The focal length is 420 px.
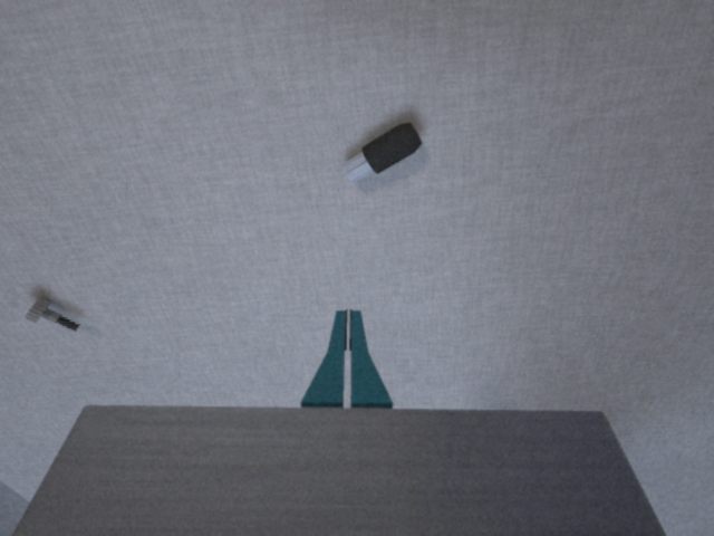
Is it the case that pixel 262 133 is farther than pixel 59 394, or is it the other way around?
pixel 59 394

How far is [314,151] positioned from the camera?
9.91 inches

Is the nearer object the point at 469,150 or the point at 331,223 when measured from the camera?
the point at 469,150

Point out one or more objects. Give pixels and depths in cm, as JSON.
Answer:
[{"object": "plug", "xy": [384, 152], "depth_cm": 23.8}, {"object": "bolt", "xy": [49, 314], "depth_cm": 32.6}]

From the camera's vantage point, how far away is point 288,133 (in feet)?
0.81

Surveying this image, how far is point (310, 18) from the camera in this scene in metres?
0.21

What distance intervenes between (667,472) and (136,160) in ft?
2.00

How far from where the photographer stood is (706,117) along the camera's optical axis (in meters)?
0.23

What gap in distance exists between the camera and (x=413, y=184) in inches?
10.39

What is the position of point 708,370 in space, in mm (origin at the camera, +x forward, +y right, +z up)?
(367, 305, -89)

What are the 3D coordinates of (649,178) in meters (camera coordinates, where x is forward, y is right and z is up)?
(0.257, 0.178, 0.055)

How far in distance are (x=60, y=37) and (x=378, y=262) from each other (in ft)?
0.72

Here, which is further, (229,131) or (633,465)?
(633,465)

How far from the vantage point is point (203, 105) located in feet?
0.78

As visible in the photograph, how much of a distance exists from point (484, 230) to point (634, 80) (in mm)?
113

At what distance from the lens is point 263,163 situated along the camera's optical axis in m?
0.26

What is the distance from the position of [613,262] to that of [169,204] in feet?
1.00

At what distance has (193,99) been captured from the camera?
23.5cm
